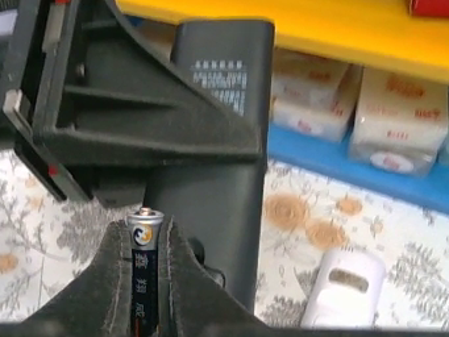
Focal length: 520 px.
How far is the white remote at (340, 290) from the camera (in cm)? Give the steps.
True span ≈ 4.3 cm
Edge pixels: (315, 284), (376, 300)
Span in pixels = √((376 − 315)² + (300 − 284)²) = 63 px
Depth = focal length × true span ÷ span in pixels = 520 × 4.3 ÷ 63 = 35.5 cm
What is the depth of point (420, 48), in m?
0.356
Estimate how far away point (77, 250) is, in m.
0.454
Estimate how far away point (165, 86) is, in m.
0.213
